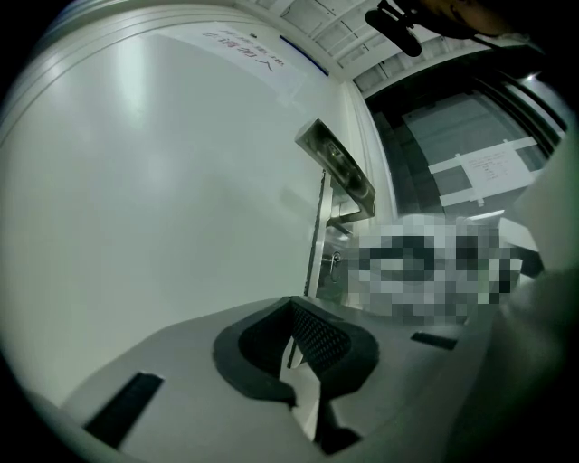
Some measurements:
Prompt: Quick sanity check: pixel (295, 175) more than 0.08m out from the camera? Reply YES or NO.
Response: YES

Prompt: is pixel (193, 251) more distant from the lens than pixel (243, 154)
Reply YES or NO.
Response: NO

Prompt: I need to know which of pixel (354, 154) and pixel (335, 244) is farther from the camera.
Response: Pixel (354, 154)

